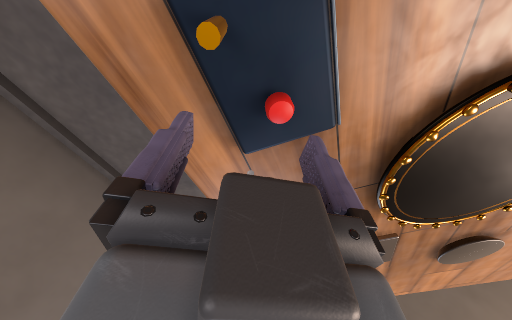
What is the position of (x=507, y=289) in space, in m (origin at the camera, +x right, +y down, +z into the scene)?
(2.147, 1.106, 1.578)

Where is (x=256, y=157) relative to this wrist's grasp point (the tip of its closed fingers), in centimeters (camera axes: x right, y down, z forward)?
(0.5, 1.5, 8.8)

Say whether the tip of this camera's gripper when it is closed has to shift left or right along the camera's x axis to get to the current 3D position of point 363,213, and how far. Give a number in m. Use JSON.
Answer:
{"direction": "right", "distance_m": 0.060}

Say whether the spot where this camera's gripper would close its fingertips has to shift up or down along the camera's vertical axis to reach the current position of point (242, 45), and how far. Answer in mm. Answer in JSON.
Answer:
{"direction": "up", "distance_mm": 72}

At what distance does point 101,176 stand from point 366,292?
155.7 centimetres

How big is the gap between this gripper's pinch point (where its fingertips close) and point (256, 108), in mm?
40

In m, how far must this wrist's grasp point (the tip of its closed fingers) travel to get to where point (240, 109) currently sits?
0.041

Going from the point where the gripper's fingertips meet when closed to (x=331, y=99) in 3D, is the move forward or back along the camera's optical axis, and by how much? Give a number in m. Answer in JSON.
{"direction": "forward", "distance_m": 0.022}

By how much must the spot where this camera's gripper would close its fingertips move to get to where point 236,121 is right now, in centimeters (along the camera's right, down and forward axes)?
(-1.6, -2.1, 3.2)

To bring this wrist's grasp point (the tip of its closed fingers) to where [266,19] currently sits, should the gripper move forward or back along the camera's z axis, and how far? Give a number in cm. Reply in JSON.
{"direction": "back", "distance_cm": 2.1}

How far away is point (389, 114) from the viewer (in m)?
0.213

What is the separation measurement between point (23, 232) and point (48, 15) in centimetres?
91.6

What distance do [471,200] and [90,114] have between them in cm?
146.4

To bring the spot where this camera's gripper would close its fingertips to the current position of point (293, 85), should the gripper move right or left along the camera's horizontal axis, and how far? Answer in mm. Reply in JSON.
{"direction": "right", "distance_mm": 38}

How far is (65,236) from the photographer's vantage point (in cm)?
94.7

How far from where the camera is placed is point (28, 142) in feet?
2.996

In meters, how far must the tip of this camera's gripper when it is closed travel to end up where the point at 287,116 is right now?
0.040

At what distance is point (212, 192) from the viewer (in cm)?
28.6

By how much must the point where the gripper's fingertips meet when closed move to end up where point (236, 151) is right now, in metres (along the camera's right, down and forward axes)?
(-0.021, 0.008, 0.080)

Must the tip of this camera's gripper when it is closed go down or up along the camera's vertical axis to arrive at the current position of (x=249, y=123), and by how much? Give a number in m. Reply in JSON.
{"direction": "up", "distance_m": 0.019}
